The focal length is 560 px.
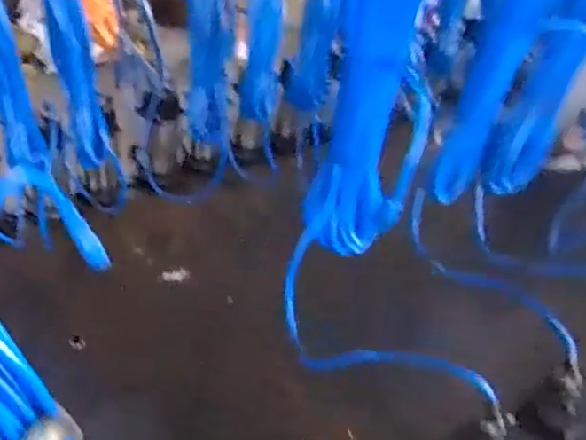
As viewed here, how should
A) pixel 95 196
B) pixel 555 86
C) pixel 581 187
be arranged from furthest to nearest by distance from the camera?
pixel 95 196, pixel 581 187, pixel 555 86

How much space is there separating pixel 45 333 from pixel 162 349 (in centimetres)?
21.6

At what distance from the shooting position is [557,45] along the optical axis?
0.836m

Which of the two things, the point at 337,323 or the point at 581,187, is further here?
the point at 337,323

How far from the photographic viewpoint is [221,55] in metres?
0.908

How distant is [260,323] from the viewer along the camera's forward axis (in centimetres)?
101.5

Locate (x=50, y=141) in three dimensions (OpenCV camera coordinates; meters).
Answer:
(-0.463, -0.152, 1.013)

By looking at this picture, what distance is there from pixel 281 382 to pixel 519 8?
0.594 metres

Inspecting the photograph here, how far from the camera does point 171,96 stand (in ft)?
4.061

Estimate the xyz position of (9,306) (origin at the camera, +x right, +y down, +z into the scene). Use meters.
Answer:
(-0.496, 0.148, 0.886)

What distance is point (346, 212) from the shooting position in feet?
2.391

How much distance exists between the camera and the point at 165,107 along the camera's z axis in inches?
48.78

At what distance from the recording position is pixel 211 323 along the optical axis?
102.3 cm

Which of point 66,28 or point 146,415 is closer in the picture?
point 66,28

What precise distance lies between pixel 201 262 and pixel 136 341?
0.778 feet

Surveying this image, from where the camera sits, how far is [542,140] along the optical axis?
34.85 inches

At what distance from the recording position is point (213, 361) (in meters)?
0.970

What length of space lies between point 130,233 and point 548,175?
92.9 centimetres

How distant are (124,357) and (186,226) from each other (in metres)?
0.385

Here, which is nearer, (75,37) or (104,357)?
(75,37)

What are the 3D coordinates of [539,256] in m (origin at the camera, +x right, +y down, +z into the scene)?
(0.414, 0.075, 1.116)

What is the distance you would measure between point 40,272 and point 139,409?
1.023ft

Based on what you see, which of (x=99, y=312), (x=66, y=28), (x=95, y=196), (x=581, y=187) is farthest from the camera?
(x=95, y=196)
